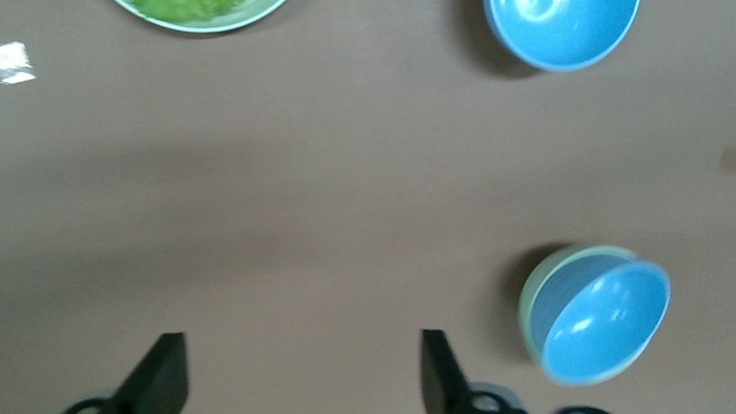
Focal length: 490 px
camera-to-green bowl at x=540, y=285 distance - 451mm.
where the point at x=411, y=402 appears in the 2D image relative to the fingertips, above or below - Below.
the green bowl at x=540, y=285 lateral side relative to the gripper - Right.
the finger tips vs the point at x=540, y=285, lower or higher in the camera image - Lower.
